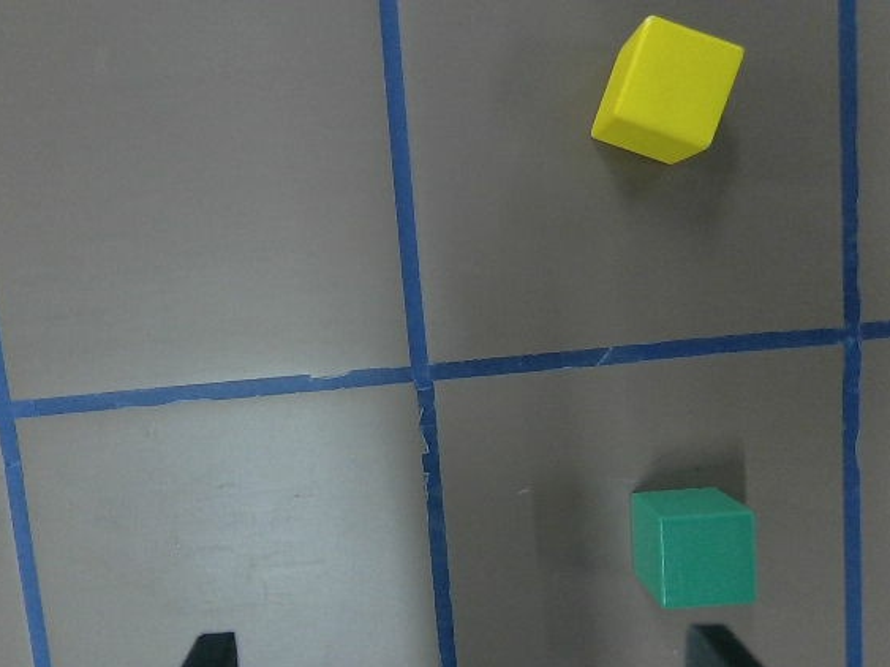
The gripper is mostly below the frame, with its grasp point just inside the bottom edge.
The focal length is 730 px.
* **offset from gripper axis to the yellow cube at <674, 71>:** 11.5 cm right, then 18.1 cm up
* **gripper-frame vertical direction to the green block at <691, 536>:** down
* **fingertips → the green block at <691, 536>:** 25.1 cm
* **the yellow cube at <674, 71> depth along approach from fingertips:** 20.7 cm
